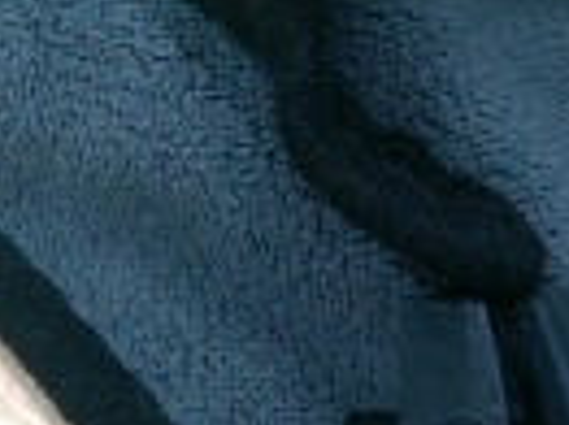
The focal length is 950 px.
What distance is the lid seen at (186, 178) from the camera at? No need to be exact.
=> not found
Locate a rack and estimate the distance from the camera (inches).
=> no rack visible
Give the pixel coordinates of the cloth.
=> (162, 93)
